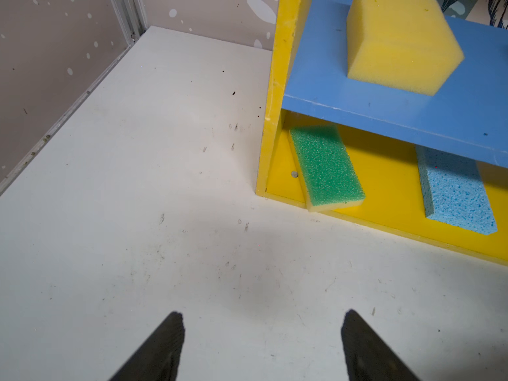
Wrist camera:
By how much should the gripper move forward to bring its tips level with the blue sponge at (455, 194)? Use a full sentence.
The gripper's remaining advance to be level with the blue sponge at (455, 194) is 18.9 centimeters.

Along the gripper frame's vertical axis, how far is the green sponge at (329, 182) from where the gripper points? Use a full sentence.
The TCP, moving up or down in the gripper frame to center on the green sponge at (329, 182), needs to go 2.1 centimeters down.

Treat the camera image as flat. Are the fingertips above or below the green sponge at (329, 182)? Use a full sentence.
In the camera image, the fingertips are below the green sponge at (329, 182).

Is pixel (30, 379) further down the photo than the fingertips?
Yes.

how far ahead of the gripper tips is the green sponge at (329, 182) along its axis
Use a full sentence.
The gripper's remaining advance to be level with the green sponge at (329, 182) is 18.2 centimeters.

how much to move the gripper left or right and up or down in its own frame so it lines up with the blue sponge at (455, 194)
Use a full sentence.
The in-plane displacement from the gripper axis to the blue sponge at (455, 194) amounts to 24.6 centimeters to the right and 4.0 centimeters down.

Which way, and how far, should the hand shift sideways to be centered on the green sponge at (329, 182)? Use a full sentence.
To be in line with the green sponge at (329, 182), the fingertips should slide 8.2 centimeters to the right.

